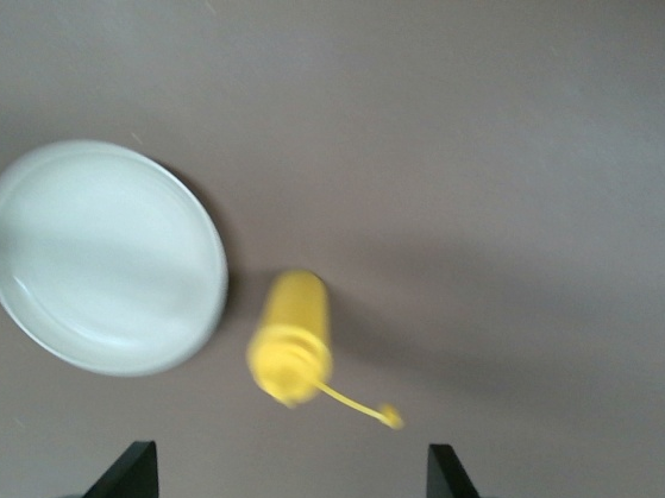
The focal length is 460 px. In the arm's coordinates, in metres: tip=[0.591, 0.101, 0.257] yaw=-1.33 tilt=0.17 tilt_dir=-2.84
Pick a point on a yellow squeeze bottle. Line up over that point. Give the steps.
Yellow squeeze bottle: at (290, 334)
Where the gripper would land: (308, 276)
Error right in the picture ~ -0.010 m
Error up in the picture ~ -0.013 m
Picture right, in the arm's axes = (cos(yaw), sin(yaw)) = (cos(-1.33), sin(-1.33)) = (0.238, -0.971)
Picture up, in the arm's axes = (-sin(yaw), cos(yaw)) = (0.971, 0.238)
Move = error right * picture right + error up * picture up = -0.010 * (0.238, -0.971) + (-0.013) * (0.971, 0.238) = (-0.015, 0.007) m
New position = tip + move = (0.591, 0.101) + (-0.015, 0.007) = (0.576, 0.108) m
Distance to move = sqrt((-0.015)**2 + 0.007**2) = 0.017 m
Lined up before the move (within 0.02 m)? 0.017 < 0.02, so yes
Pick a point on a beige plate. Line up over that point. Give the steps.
Beige plate: at (102, 254)
Where the gripper would land: (308, 276)
Error right in the picture ~ -0.177 m
Error up in the picture ~ 0.020 m
Picture right, in the arm's axes = (cos(yaw), sin(yaw)) = (cos(-1.33), sin(-1.33)) = (0.238, -0.971)
Picture up, in the arm's axes = (-sin(yaw), cos(yaw)) = (0.971, 0.238)
Move = error right * picture right + error up * picture up = -0.177 * (0.238, -0.971) + 0.020 * (0.971, 0.238) = (-0.023, 0.177) m
New position = tip + move = (0.591, 0.101) + (-0.023, 0.177) = (0.568, 0.278) m
Distance to move = sqrt((-0.023)**2 + 0.177**2) = 0.178 m
Lined up before the move (within 0.02 m)? 0.178 >= 0.02, so no
